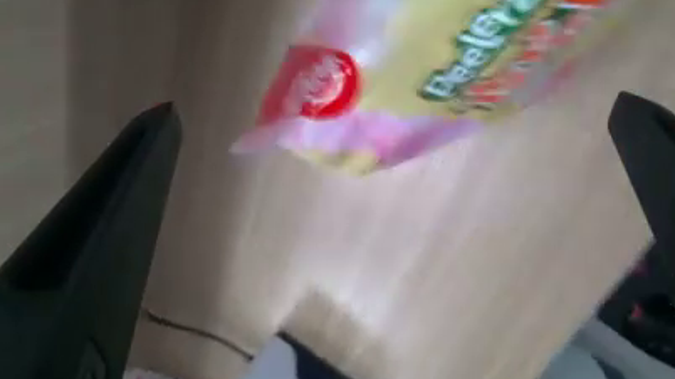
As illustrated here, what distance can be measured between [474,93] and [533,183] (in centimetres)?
13.7

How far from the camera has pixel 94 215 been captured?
3.59 inches

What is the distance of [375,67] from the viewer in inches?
8.29

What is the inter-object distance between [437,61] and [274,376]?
1.227ft

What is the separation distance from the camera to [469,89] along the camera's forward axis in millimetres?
218

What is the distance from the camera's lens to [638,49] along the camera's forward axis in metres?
0.281

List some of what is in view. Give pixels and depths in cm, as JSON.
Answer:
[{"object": "pouch", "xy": [465, 32], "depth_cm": 19.8}]

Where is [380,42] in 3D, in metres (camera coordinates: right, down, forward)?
(0.017, -0.056, 0.204)

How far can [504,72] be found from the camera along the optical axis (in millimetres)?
215

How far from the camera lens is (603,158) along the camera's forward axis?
312 mm

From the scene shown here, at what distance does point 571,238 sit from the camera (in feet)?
1.110

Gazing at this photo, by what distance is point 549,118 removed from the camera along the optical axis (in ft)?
1.034

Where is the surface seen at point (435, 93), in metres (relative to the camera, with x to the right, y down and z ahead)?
(0.040, -0.039, 0.217)

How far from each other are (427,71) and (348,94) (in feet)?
0.108
